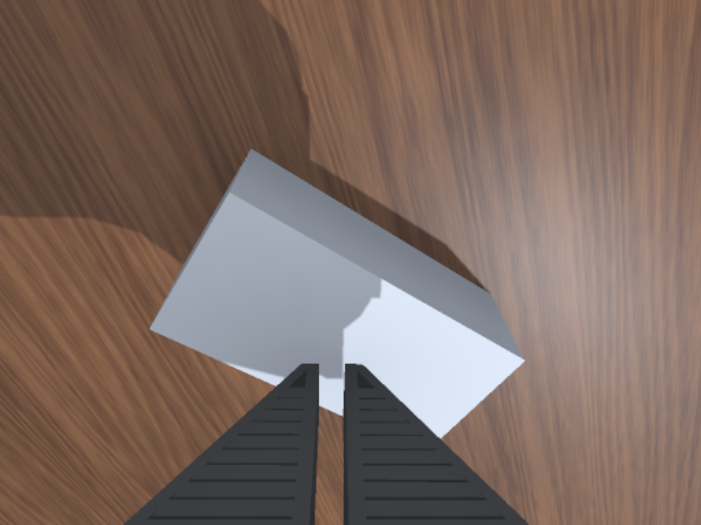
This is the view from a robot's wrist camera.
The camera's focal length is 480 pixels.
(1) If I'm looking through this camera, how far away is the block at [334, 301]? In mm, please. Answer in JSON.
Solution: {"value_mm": 116}
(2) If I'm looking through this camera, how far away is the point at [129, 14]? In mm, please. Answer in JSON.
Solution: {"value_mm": 112}
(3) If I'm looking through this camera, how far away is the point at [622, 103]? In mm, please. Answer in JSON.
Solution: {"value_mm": 125}
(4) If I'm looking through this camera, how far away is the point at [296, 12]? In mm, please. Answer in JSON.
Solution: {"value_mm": 113}
